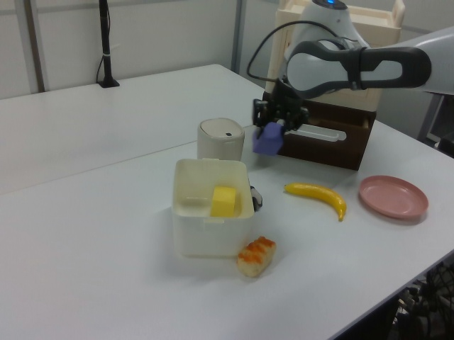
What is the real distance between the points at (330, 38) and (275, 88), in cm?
17.3
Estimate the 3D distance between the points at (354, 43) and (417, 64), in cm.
18.4
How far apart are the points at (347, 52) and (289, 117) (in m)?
0.31
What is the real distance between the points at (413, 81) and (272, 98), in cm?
36.4
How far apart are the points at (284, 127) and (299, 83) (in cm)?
28.1
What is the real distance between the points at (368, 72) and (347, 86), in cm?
4.5
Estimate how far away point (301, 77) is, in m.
0.76
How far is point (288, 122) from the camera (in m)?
1.02
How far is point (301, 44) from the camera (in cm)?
77.1
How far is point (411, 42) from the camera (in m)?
0.66
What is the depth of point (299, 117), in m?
1.03
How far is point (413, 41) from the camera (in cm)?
65.6
